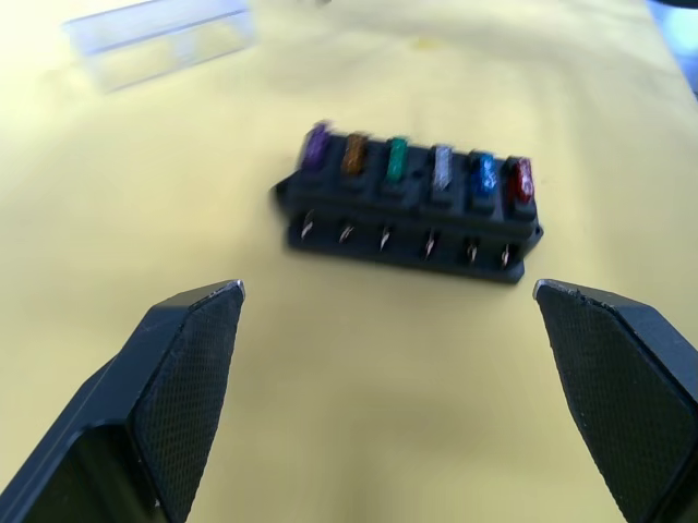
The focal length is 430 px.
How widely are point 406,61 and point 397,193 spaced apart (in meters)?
0.15

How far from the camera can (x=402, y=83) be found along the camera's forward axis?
0.810 feet

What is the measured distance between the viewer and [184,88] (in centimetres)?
22.9

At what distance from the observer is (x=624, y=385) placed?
6.8 centimetres

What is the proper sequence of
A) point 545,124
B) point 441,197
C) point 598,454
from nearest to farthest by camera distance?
point 598,454 → point 441,197 → point 545,124

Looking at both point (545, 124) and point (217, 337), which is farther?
point (545, 124)

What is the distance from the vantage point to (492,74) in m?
0.26

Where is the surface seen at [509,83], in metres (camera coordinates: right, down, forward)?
(0.096, -0.103, 0.254)

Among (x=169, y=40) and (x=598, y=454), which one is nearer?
(x=598, y=454)

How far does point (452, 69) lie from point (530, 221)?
0.14 meters

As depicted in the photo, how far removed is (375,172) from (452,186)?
2.9 centimetres

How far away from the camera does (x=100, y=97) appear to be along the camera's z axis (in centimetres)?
21.9

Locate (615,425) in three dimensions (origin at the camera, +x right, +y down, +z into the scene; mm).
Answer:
(44, 28, 70)

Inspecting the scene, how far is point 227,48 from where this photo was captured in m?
0.25

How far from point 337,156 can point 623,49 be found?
0.824 ft

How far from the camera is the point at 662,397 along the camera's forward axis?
6.1cm

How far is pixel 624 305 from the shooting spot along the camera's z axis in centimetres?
7.6
